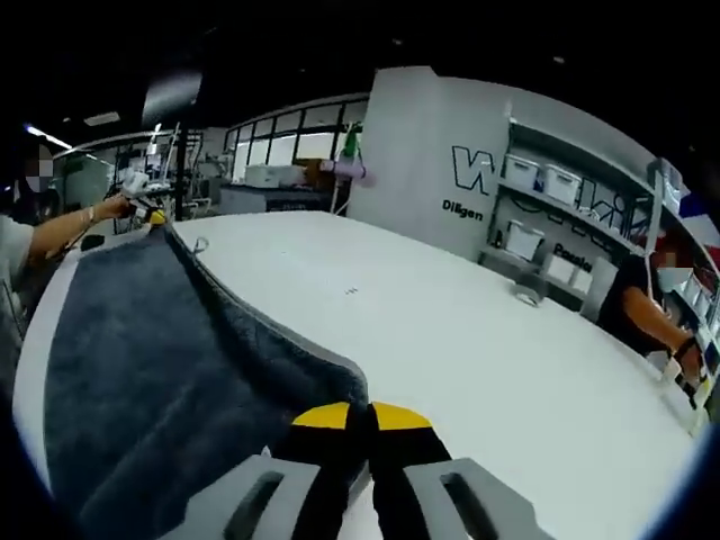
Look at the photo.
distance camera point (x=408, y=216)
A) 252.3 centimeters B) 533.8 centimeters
A

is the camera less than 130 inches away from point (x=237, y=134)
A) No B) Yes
A

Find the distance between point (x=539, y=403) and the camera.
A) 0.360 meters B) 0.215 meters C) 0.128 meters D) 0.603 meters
B

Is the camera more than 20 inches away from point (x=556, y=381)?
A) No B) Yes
A

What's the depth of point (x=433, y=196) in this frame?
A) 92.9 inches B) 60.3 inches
A

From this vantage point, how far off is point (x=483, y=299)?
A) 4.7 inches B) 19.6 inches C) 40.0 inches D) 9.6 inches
B

